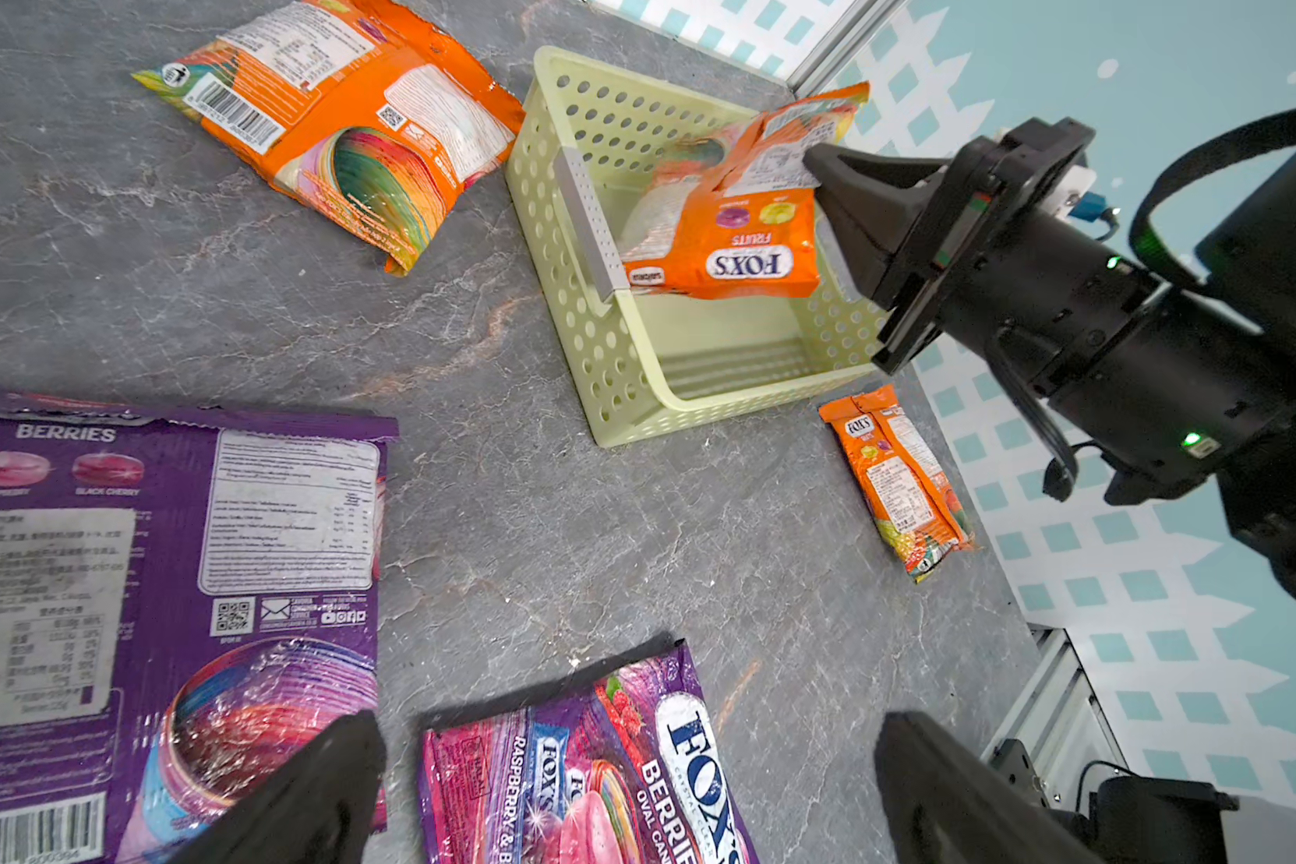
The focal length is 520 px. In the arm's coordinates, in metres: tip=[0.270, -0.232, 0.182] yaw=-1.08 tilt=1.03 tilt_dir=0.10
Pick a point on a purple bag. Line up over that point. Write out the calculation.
Purple bag: at (579, 811)
Where the gripper would land: (408, 732)
Gap right in the image ≈ 0.070 m
Gap up in the image ≈ -0.030 m
Image right, in the arm's axes = (cos(yaw), sin(yaw)) = (cos(-1.08), sin(-1.08)) = (0.471, -0.882)
Image up, in the arm's axes = (-sin(yaw), cos(yaw)) = (0.882, 0.471)
Move = gap right × image right + gap up × image up = 0.070 × (0.471, -0.882) + (-0.030) × (0.882, 0.471) = (0.007, -0.076) m
Target = tip + move = (0.270, -0.232) + (0.007, -0.076) = (0.277, -0.308) m
Length of the move = √(0.007² + (-0.076)²) = 0.076 m
Lined up before moving (within 0.02 m)? 0.076 ≥ 0.02, so no
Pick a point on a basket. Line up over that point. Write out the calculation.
Basket: at (735, 347)
Where the gripper would land: (408, 732)
Gap right in the image ≈ 0.216 m
Gap up in the image ≈ 0.266 m
Image right, in the arm's axes = (cos(yaw), sin(yaw)) = (cos(-1.08), sin(-1.08)) = (0.471, -0.882)
Image up, in the arm's axes = (-sin(yaw), cos(yaw)) = (0.882, 0.471)
Move = gap right × image right + gap up × image up = 0.216 × (0.471, -0.882) + 0.266 × (0.882, 0.471) = (0.336, -0.065) m
Target = tip + move = (0.270, -0.232) + (0.336, -0.065) = (0.606, -0.297) m
Length of the move = √(0.336² + (-0.065)²) = 0.342 m
Lined up before moving (within 0.02 m)? 0.342 ≥ 0.02, so no
